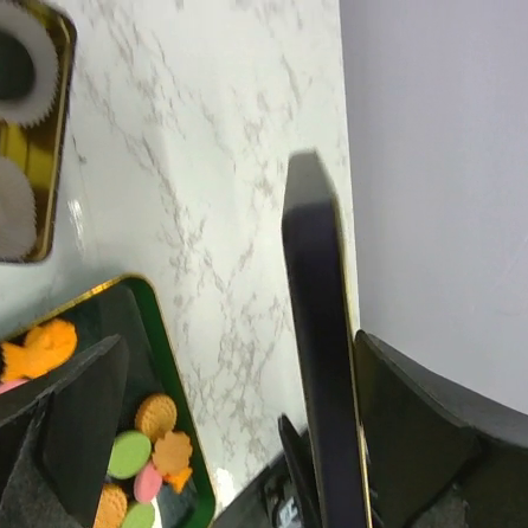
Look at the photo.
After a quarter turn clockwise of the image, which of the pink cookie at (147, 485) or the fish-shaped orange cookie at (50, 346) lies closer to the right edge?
The fish-shaped orange cookie
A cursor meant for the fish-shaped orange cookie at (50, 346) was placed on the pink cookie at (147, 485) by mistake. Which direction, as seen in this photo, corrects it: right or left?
Left
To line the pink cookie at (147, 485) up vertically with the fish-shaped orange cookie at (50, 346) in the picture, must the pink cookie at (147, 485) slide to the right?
No
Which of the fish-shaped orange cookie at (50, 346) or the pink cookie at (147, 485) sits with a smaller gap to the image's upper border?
The fish-shaped orange cookie
